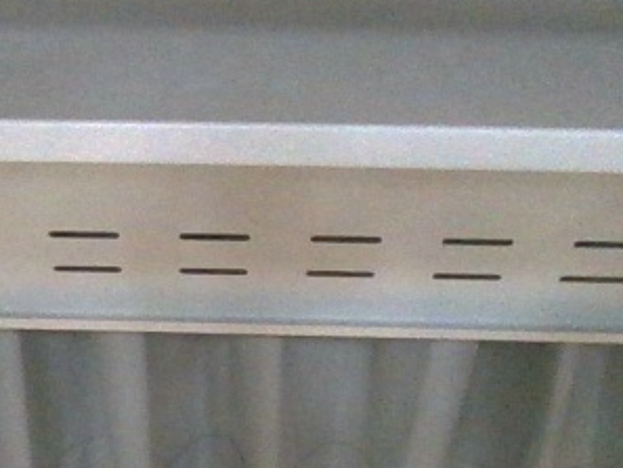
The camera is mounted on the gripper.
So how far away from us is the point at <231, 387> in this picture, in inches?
27.8in
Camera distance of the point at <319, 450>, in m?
0.735m
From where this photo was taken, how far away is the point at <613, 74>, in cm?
50.2cm
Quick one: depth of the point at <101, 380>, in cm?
67.2cm
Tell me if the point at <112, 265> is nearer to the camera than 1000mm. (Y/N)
Y
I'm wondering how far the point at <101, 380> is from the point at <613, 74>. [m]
0.426m
